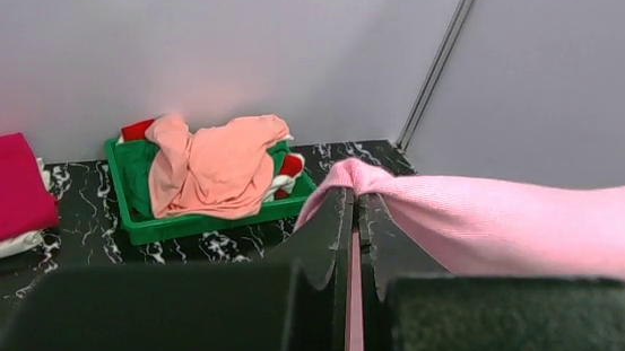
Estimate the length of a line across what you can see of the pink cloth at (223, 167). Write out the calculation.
Physical size ≈ 22.2 cm
Opposite edges: (152, 167), (272, 167)
Size in the image = 272 - 152 = 120 px
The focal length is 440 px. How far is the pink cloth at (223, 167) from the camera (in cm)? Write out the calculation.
Depth = focal length * physical size / size in the image = 440 * 22.2 / 120 = 81.4 cm
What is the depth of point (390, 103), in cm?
125.1
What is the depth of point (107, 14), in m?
0.734
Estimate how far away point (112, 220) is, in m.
0.777
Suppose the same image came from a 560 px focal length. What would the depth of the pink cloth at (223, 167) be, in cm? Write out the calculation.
Depth = focal length * physical size / size in the image = 560 * 22.2 / 120 = 103.6 cm
